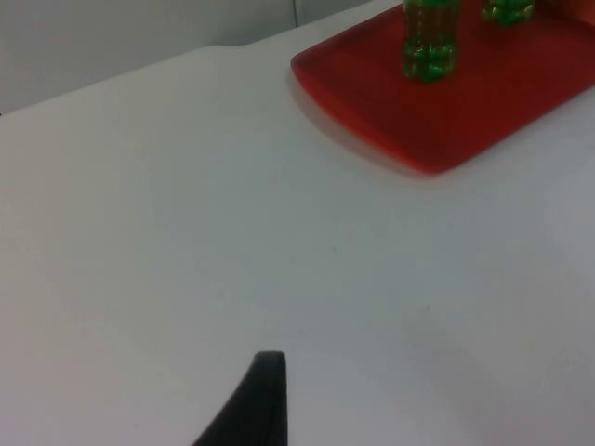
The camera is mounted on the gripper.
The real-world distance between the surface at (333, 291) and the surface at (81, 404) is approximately 21.4 cm.
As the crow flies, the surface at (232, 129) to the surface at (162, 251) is 17.8 cm.
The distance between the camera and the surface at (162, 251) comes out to 52.6 cm.
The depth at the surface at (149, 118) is 66.1 cm.
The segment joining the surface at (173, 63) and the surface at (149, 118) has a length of 11.0 cm.
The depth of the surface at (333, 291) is 47.9 cm.
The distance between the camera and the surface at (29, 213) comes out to 57.6 cm.
